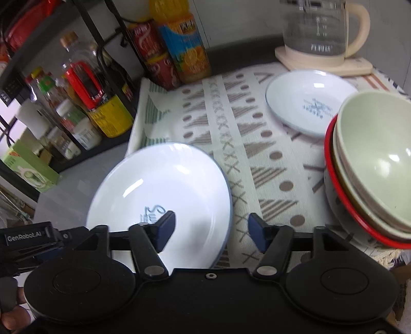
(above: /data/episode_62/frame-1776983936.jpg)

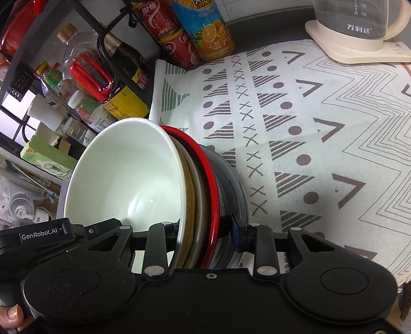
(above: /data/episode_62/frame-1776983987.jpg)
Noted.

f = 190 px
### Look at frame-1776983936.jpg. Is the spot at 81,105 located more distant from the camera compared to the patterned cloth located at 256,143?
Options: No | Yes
Yes

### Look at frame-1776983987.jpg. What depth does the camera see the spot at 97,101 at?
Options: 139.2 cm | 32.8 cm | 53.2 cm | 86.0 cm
32.8 cm

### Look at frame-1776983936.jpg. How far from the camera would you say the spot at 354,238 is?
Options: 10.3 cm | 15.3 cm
15.3 cm

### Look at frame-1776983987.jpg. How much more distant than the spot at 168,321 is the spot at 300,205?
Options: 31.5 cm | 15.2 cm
15.2 cm

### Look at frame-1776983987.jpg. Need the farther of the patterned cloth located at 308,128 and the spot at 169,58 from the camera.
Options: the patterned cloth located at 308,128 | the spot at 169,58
the spot at 169,58

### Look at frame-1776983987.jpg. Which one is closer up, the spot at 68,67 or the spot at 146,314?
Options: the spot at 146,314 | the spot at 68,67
the spot at 146,314

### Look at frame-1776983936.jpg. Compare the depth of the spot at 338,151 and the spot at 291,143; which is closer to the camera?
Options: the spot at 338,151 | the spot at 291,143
the spot at 338,151

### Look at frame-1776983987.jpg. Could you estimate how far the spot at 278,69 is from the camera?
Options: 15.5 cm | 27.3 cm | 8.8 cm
27.3 cm

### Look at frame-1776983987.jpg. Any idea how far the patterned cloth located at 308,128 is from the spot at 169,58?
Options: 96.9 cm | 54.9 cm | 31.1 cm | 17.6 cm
31.1 cm

